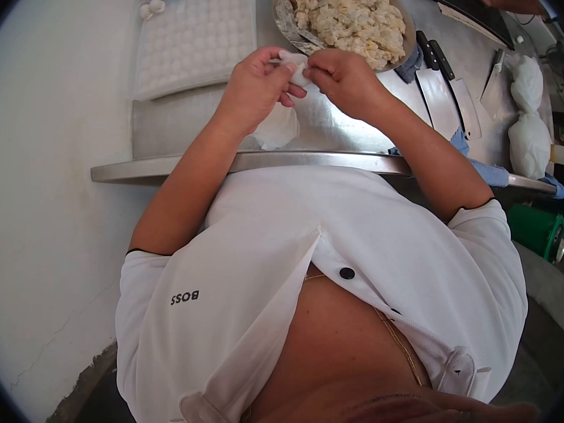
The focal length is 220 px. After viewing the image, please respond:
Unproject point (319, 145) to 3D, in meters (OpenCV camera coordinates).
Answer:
(0.077, -0.136, 0.431)

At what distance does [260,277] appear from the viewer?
159mm

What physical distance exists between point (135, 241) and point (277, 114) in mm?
348

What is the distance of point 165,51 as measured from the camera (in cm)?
34.0

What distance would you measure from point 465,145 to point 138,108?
86.0cm

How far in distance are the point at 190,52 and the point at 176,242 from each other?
399 mm

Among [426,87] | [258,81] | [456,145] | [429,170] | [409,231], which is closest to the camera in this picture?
[409,231]

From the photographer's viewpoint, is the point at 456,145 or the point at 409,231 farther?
the point at 456,145

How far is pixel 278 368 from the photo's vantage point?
11.5cm

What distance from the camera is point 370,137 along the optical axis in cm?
42.4

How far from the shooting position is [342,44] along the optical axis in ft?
0.96

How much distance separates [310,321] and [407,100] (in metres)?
0.50

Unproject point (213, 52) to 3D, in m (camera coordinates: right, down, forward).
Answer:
(-0.144, -0.332, 0.347)

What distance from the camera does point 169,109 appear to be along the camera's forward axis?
41.4 centimetres

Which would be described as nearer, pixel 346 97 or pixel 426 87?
pixel 346 97

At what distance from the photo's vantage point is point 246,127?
235 millimetres

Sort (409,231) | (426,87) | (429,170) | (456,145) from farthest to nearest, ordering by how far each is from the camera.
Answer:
(456,145) > (426,87) > (429,170) > (409,231)

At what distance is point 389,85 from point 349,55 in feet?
0.89

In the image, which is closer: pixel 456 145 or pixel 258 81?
pixel 258 81

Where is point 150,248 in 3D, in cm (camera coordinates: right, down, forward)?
(-17.3, 5.0, 24.5)

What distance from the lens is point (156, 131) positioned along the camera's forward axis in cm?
43.0

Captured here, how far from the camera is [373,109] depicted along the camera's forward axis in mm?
217

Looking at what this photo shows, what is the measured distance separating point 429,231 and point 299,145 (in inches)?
12.50
